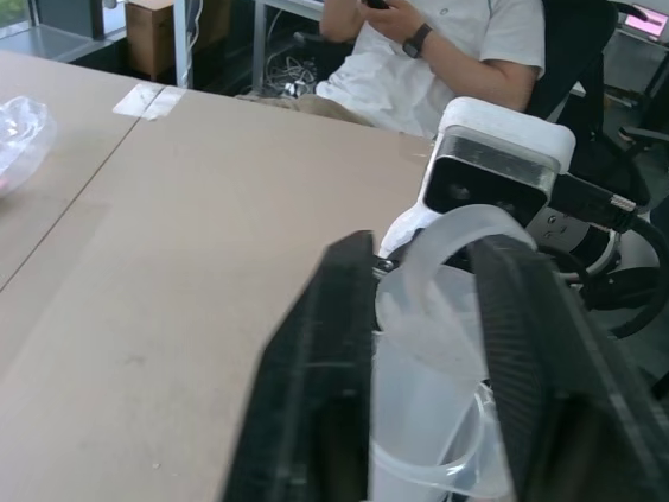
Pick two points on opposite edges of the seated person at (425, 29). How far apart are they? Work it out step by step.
Physical size: about 49.0 cm
Edge pixels: (324, 7), (544, 55)
Size in pixels = sqrt((544 - 324)^2 + (55 - 7)^2) = 225 px
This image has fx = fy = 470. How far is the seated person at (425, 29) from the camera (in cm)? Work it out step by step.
Depth = focal length * physical size / size in pixels = 470 * 49.0 / 225 = 102.4 cm
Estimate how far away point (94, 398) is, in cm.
26.8
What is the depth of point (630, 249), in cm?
31.9
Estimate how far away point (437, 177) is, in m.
0.163
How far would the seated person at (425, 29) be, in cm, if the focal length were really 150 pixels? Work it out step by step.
Depth = focal length * physical size / size in pixels = 150 * 49.0 / 225 = 32.7 cm
